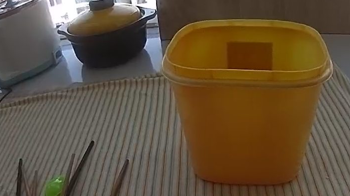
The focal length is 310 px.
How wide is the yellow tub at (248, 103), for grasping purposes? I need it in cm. 11.9 centimeters.
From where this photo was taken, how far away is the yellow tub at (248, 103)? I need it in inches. 9.4 inches.
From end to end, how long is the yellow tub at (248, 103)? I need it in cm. 17.4 centimeters.
